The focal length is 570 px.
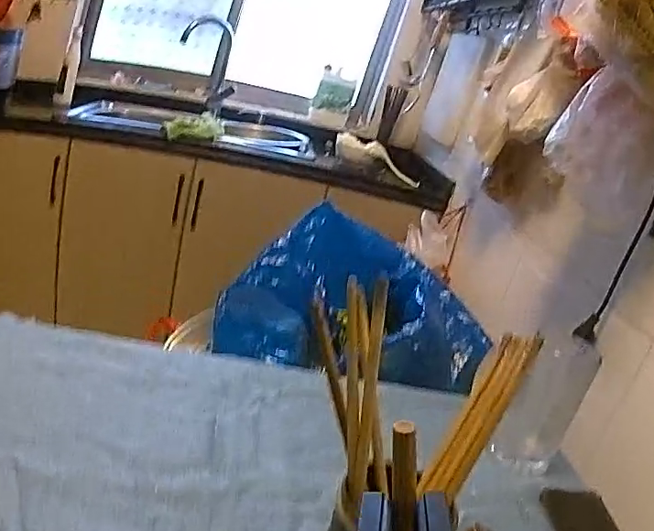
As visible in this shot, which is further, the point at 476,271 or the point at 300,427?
the point at 476,271

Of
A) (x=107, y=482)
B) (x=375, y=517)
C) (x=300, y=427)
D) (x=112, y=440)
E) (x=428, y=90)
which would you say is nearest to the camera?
(x=375, y=517)

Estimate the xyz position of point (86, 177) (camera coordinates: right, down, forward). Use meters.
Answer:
(-0.672, -0.265, 1.464)

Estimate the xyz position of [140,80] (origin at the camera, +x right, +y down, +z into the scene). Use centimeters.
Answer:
(-71.2, -71.6, 197.7)

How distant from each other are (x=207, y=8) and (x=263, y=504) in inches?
77.53

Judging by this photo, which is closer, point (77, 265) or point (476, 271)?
point (476, 271)

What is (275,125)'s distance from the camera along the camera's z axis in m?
1.897

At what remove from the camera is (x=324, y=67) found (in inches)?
78.10

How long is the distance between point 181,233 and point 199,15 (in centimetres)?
96.3

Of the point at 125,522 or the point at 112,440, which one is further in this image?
the point at 112,440

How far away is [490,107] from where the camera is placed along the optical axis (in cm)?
122.3

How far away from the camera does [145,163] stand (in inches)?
57.94

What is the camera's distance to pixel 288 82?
6.770ft

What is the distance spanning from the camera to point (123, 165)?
1465 millimetres

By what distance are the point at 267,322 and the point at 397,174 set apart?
2.927 feet

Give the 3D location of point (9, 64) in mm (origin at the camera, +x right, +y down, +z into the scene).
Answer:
(-946, -628, 1407)

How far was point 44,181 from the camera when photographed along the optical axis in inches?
57.27

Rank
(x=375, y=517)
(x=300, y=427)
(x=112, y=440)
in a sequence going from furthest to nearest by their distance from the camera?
(x=300, y=427) > (x=112, y=440) > (x=375, y=517)

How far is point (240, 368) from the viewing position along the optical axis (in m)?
0.633

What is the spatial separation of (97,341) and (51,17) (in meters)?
1.709

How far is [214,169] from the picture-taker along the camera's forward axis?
1501 millimetres

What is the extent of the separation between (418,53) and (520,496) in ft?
5.473

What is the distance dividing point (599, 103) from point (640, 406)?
1.446 feet
